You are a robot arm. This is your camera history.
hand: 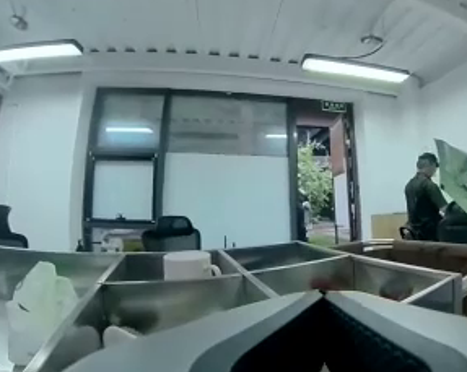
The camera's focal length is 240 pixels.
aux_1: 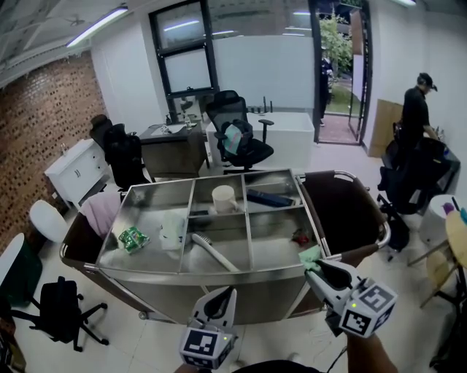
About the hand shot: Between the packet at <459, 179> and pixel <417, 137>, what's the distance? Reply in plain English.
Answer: In the real scene, the packet at <459, 179> and pixel <417, 137> are separated by 3.56 meters, point to point.
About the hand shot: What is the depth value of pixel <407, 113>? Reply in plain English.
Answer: The camera sees pixel <407, 113> at a depth of 2.81 meters.
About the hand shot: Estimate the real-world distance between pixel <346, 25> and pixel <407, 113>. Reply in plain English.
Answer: Measured point to point, pixel <346, 25> and pixel <407, 113> are 1.70 meters apart.
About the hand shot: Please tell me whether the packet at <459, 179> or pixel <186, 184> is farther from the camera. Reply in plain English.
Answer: Between the packet at <459, 179> and pixel <186, 184>, the more distant from the lens is pixel <186, 184>.
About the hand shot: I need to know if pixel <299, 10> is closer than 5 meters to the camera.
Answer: yes
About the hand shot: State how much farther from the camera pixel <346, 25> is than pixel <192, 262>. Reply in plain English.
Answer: With pixel <192, 262> set to zero depth, pixel <346, 25> sits at 1.64 meters.
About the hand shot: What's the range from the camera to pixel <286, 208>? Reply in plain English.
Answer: Pixel <286, 208> has a depth from the camera of 3.17 meters.
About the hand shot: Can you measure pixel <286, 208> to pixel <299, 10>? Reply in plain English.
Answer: Measured point to point, pixel <286, 208> and pixel <299, 10> are 2.33 meters apart.
